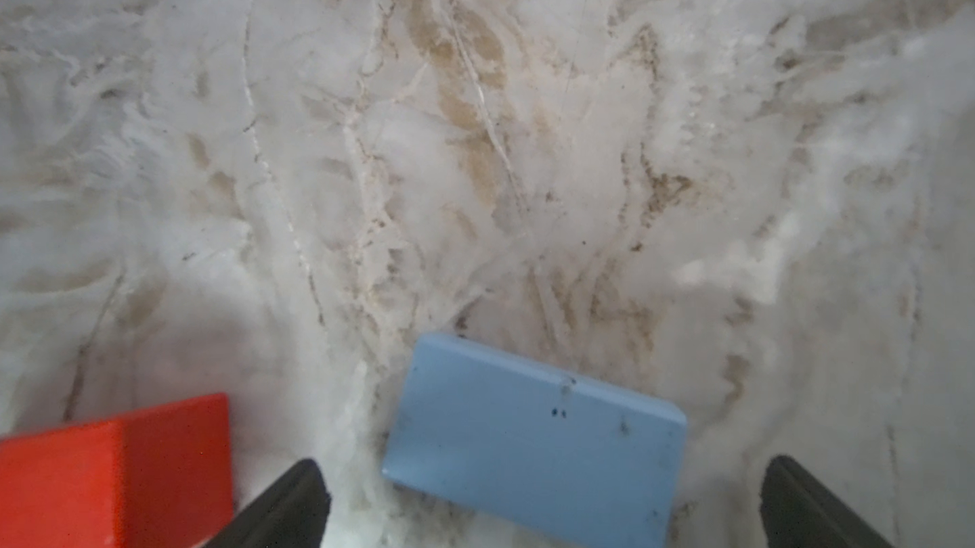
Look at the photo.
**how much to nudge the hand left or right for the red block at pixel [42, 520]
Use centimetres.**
9.4 centimetres left.

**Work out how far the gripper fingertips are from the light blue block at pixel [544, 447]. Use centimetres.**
0.6 centimetres away.

